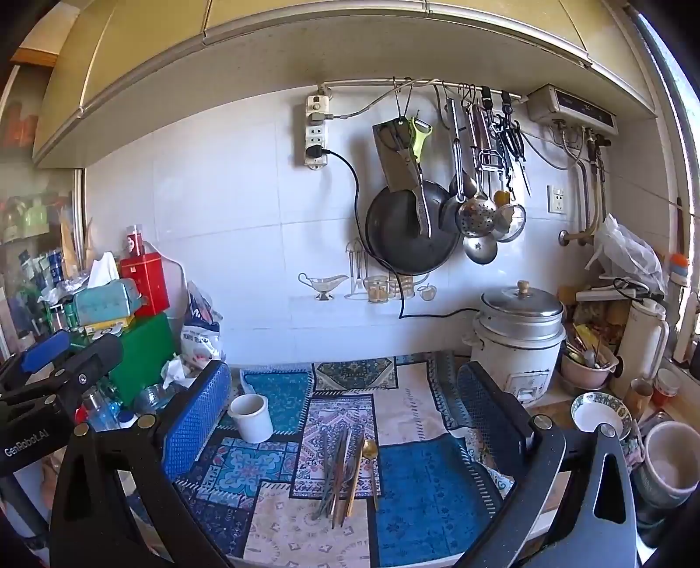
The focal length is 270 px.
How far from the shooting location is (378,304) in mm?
727

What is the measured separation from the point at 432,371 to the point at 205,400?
735mm

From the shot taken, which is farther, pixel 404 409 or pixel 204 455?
pixel 404 409

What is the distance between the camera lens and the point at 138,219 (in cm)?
69.1

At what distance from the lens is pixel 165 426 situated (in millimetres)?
61

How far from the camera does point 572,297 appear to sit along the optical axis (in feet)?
2.185

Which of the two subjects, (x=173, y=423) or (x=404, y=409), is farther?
(x=404, y=409)

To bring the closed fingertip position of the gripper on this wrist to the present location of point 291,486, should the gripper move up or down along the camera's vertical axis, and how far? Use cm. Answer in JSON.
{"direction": "down", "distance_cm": 34.6}

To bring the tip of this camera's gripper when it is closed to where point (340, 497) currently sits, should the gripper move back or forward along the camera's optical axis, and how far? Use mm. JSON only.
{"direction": "forward", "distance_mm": 256}

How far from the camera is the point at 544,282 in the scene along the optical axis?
680mm

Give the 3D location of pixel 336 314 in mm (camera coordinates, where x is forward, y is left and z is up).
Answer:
(741, 16, -70)

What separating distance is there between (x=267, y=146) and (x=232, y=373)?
683mm

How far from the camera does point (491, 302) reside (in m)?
0.564

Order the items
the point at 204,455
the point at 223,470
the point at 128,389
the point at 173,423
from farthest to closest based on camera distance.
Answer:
the point at 128,389 → the point at 204,455 → the point at 223,470 → the point at 173,423

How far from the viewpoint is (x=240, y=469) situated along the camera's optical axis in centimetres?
44.6

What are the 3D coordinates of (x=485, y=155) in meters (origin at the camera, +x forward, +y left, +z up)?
(0.507, -0.333, 0.309)

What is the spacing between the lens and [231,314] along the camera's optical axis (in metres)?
0.757

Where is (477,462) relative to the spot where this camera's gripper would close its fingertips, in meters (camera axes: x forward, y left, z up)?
(0.279, -0.270, -0.313)

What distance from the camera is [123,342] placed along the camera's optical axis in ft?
1.697

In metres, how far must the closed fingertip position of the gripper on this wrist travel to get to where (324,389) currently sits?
0.660

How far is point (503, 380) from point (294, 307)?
1.888ft

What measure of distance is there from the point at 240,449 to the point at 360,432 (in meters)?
0.281

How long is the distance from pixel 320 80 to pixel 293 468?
911 millimetres

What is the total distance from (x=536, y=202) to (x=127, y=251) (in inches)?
52.77

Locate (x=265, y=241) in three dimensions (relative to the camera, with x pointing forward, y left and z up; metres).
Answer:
(0.697, 0.206, 0.126)

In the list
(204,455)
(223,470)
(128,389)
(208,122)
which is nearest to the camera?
(223,470)
